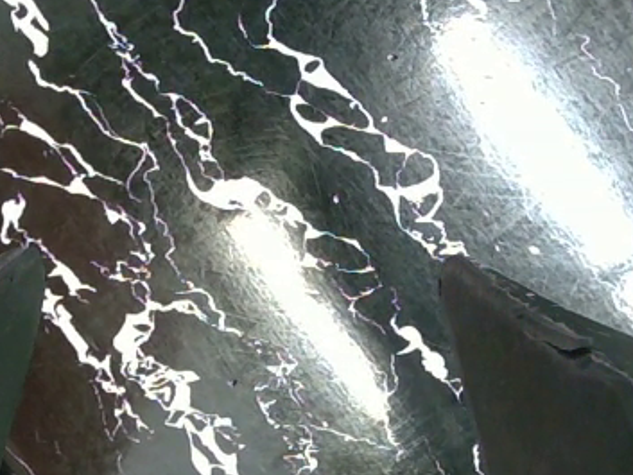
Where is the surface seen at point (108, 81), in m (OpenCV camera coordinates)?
(-0.091, -0.068, 0.294)

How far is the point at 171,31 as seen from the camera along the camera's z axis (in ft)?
0.949

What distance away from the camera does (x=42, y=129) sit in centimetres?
29.9

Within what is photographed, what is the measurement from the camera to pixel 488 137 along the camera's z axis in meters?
0.296

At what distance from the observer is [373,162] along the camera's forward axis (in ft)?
0.980

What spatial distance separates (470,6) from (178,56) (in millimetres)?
123

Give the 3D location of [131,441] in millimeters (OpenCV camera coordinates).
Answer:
(-87, 95, 328)

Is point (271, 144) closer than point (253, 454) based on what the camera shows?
Yes

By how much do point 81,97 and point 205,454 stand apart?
172 mm

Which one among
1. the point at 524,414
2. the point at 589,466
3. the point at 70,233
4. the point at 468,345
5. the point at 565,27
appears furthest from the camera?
the point at 70,233

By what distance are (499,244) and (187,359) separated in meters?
0.146

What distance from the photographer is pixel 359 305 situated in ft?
1.022

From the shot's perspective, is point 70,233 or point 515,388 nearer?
point 515,388

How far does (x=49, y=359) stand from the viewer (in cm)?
32.1

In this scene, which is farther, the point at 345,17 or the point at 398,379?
the point at 398,379

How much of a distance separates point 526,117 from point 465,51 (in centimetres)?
3.7

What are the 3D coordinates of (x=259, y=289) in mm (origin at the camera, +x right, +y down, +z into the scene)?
(-26, 23, 311)

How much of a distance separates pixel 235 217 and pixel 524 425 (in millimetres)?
206

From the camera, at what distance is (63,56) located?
0.959ft

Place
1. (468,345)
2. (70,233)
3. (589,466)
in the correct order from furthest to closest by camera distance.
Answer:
(70,233) > (468,345) > (589,466)

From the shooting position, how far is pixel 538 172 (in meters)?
0.298

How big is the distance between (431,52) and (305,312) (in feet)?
0.405

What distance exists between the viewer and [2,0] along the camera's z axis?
0.288 m
